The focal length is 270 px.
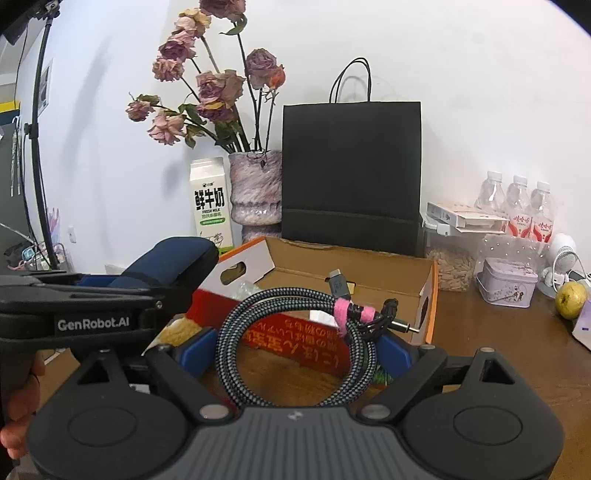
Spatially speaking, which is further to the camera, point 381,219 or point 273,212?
point 273,212

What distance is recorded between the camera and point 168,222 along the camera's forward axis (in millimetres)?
797

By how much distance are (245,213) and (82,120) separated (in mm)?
1049

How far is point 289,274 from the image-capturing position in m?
0.531

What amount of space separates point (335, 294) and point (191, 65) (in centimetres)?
75.7

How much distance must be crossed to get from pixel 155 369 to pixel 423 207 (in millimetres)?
552

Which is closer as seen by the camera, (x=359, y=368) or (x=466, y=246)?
(x=359, y=368)

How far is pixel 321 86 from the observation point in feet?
1.616

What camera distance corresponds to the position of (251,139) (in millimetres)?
539

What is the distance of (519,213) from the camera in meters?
0.391

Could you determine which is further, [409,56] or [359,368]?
[409,56]

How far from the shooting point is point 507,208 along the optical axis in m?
0.415

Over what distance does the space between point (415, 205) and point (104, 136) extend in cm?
109.0

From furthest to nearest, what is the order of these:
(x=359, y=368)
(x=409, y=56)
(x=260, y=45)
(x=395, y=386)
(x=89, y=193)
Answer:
(x=89, y=193), (x=260, y=45), (x=409, y=56), (x=359, y=368), (x=395, y=386)

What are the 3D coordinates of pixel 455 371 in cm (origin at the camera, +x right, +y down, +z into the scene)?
(5.6, 3.7, 8.0)

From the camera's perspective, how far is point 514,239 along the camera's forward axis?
0.407 m

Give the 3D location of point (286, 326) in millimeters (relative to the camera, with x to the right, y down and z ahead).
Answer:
(-11, 63, 286)

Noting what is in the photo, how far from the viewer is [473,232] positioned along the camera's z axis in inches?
13.72

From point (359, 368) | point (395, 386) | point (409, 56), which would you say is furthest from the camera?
point (409, 56)

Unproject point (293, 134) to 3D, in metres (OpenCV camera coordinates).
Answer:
(-0.006, -0.239, 0.456)

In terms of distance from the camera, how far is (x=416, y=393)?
63 millimetres

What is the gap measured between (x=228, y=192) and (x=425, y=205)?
40.4cm

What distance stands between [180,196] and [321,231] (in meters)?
0.480
